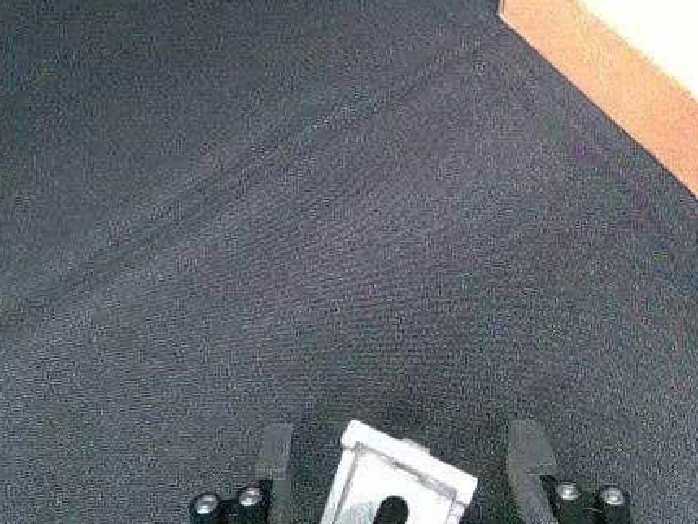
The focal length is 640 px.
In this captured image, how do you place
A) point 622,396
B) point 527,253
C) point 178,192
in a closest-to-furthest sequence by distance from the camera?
1. point 622,396
2. point 527,253
3. point 178,192

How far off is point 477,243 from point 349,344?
0.193 feet

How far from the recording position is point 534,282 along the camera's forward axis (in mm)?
223

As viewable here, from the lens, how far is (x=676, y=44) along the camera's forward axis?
258mm

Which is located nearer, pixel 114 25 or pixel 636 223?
pixel 636 223

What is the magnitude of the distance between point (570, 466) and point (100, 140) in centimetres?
21.4

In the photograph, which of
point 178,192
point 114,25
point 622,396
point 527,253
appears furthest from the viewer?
point 114,25

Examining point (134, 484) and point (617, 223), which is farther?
point (617, 223)

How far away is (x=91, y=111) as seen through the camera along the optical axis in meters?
0.269

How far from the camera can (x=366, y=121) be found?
0.256m

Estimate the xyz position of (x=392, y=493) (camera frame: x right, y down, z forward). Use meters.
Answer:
(0.012, 0.064, 0.183)

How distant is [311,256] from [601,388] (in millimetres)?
107

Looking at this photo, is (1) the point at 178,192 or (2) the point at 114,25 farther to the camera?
(2) the point at 114,25

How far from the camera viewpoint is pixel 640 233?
0.746 feet

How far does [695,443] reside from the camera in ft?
0.650

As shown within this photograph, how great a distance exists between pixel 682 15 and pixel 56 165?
0.883 ft

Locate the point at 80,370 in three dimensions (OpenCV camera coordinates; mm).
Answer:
(-92, 37, 223)

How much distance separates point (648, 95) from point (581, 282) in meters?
0.071

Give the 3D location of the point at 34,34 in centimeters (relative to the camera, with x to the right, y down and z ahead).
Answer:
(-14.5, -10.5, 28.9)

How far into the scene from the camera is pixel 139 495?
0.205 meters

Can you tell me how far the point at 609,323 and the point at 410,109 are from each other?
0.111 m

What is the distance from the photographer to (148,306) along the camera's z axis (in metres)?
0.231

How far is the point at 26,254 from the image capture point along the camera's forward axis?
0.243 meters
